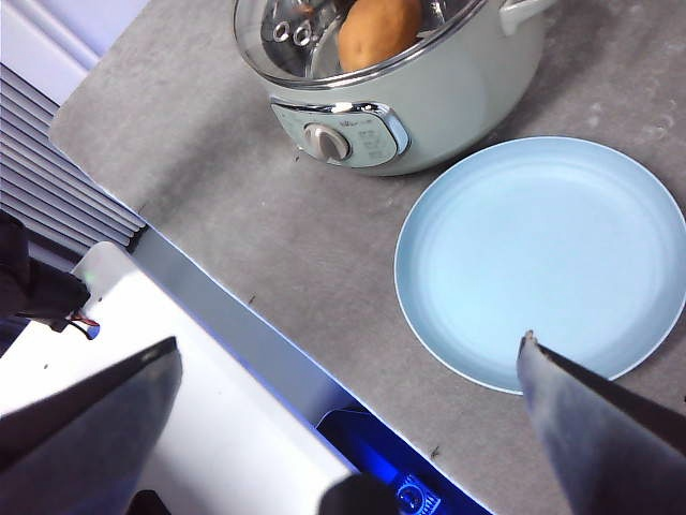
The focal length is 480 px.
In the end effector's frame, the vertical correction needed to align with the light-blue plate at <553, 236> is 4.7 centimetres down.
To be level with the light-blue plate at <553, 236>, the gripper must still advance 23.3 centimetres.
